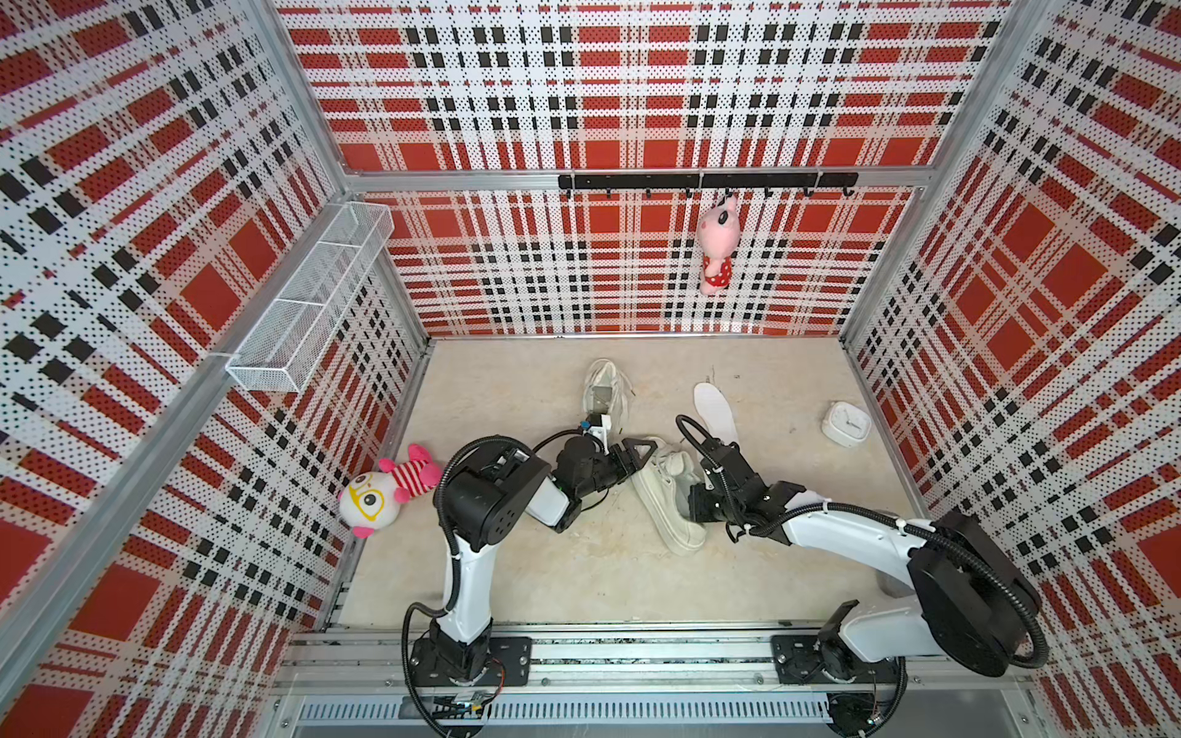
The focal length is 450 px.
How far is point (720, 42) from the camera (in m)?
0.75
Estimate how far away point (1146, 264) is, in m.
0.56
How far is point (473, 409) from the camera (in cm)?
109.0
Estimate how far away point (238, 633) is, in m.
0.67
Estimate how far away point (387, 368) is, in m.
1.12
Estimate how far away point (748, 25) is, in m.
0.73
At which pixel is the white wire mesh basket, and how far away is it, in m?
(304, 313), 0.753 m
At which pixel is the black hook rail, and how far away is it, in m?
(648, 181), 0.896 m
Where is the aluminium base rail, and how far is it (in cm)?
(572, 682), 74.0 cm
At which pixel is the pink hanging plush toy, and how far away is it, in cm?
(719, 227), 91.7 cm
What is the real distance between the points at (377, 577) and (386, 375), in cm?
48.4
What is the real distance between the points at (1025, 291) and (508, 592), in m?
1.02
